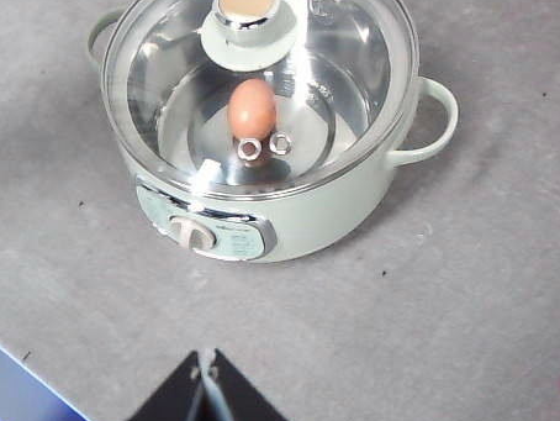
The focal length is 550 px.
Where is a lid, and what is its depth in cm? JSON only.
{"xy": [202, 85], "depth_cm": 53.9}
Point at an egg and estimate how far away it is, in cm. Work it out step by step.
Pixel: (252, 101)
Opposite edges: (227, 109), (275, 109)
Apparent size = 275 − 227 = 48 px
Real size ≈ 3.8 cm
Distance = focal length × real size / apparent size = 550 × 3.8 / 48 = 43.5 cm
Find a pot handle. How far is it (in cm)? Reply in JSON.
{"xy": [433, 89], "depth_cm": 41.2}
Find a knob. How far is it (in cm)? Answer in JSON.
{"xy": [191, 235], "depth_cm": 42.8}
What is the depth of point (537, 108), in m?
0.53
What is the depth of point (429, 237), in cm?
49.6
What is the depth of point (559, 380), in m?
0.44
